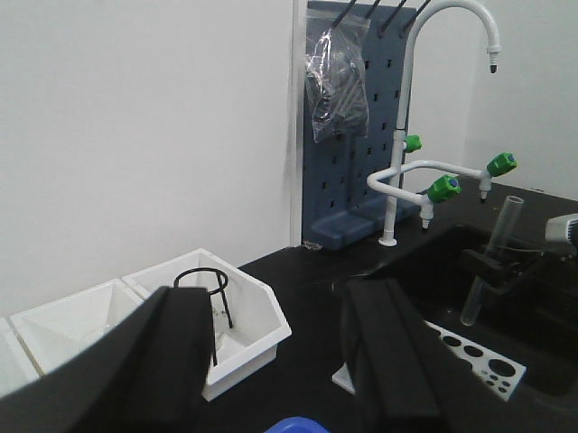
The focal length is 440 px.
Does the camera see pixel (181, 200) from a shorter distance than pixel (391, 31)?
Yep.
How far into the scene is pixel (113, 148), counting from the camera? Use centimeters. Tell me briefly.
I'd estimate 71.4 centimetres.
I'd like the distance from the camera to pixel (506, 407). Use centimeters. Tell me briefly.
That's 7.3 centimetres.
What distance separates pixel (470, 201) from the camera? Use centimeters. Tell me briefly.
I'd say 138.3 centimetres.
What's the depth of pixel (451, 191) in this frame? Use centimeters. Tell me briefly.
I'd say 80.4 centimetres.
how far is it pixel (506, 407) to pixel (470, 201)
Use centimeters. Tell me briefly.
They're about 141.7 centimetres apart.
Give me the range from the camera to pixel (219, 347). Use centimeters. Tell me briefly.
Pixel (219, 347) sits about 71.5 centimetres away.
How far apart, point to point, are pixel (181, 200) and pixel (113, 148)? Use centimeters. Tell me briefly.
About 16.4 centimetres.
